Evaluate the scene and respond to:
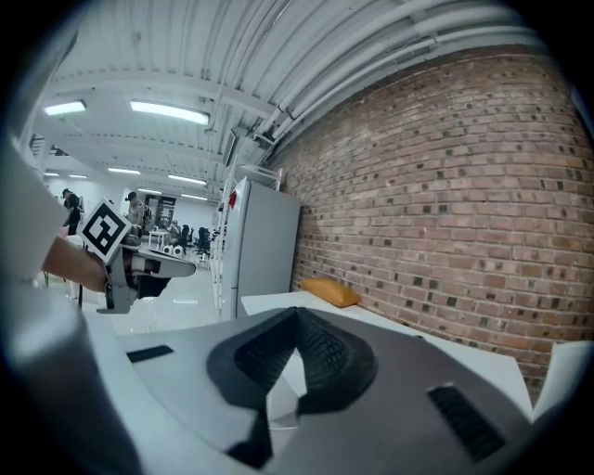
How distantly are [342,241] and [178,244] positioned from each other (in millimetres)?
5252

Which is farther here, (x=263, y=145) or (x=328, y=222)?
(x=263, y=145)

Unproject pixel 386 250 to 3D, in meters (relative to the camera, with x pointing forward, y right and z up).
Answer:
(0.696, 0.492, -0.069)

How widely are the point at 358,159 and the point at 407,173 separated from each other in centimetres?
39.2

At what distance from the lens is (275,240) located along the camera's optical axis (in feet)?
3.831

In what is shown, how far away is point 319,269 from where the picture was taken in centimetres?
109.4

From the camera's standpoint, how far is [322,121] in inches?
51.48

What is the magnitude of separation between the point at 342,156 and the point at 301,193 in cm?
57.4

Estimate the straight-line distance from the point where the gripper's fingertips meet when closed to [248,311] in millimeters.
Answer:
615

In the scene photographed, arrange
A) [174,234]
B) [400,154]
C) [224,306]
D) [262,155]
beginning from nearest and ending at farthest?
[400,154] → [224,306] → [262,155] → [174,234]

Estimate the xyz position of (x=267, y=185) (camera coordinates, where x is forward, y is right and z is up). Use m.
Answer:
(1.947, -0.436, 0.769)

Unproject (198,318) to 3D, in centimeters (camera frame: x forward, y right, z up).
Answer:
(140.9, -126.4, -103.3)

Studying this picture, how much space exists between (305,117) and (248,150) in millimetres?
1199

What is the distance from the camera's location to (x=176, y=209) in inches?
151.18

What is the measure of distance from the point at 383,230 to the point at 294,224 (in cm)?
76.9

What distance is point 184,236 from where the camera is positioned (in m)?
3.995

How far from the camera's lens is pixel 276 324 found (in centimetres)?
8.1

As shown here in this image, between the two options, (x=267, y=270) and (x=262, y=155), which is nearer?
(x=267, y=270)

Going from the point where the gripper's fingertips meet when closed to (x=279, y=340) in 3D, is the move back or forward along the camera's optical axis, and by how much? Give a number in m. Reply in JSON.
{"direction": "back", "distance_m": 0.023}

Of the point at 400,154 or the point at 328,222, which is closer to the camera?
the point at 400,154

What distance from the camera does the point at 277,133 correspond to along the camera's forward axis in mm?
1645

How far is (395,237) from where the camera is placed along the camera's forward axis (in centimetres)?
66.3

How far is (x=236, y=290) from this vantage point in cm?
98.8

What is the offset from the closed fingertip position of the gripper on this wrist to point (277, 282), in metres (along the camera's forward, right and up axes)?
(1.101, -0.168, -0.349)

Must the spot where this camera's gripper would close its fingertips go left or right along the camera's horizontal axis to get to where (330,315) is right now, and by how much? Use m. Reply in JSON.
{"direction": "right", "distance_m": 0.031}

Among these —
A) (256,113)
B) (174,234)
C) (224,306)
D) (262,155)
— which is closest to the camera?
(224,306)

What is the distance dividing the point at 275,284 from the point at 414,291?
3.340 ft
